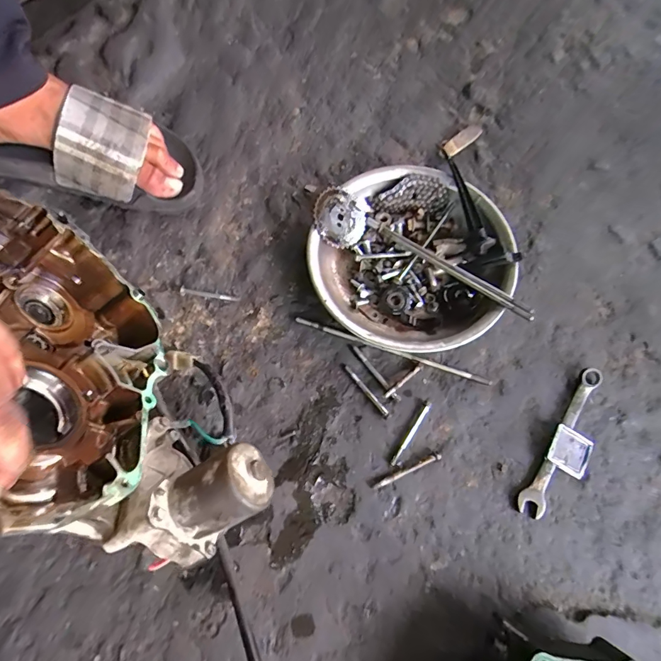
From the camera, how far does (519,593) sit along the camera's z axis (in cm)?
35.0

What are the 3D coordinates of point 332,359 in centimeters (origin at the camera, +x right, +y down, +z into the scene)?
(0.2, 2.9, 41.4)

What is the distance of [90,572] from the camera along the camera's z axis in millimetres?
341

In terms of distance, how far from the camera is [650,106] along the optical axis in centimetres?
58.2

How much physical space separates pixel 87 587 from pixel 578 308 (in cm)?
53.9

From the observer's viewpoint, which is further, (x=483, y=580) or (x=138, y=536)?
(x=483, y=580)

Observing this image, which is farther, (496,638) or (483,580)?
(483,580)

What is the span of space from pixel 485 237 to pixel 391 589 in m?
0.344

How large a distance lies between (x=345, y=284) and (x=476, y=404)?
0.182m

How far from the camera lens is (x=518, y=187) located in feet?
1.639

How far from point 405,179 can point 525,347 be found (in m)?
0.223

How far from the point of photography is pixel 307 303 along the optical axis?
1.438ft

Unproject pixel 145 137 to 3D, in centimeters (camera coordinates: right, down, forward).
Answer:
(-19.1, -19.9, 41.9)

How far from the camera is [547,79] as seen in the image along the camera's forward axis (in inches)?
22.18

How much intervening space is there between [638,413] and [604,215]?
231 mm

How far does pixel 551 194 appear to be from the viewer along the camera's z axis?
0.489 meters

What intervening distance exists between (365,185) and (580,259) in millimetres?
254

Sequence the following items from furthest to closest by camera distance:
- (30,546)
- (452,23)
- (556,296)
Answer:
(452,23)
(556,296)
(30,546)

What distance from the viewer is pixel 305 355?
417mm

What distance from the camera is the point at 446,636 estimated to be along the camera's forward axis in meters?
0.337

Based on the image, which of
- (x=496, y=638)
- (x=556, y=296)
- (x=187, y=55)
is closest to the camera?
(x=496, y=638)

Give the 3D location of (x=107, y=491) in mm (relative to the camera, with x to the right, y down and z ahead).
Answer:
(-140, 101, 256)
